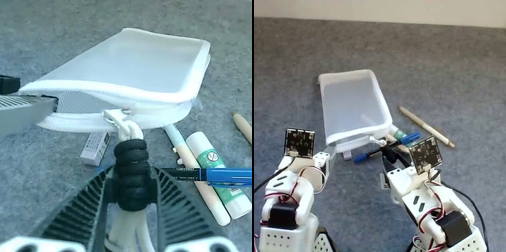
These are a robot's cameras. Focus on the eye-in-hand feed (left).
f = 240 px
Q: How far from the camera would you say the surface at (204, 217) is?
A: That's 86 millimeters.
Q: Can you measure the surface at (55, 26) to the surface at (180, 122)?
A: Straight line: 277 millimeters.
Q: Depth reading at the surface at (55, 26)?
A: Looks like 399 millimeters.
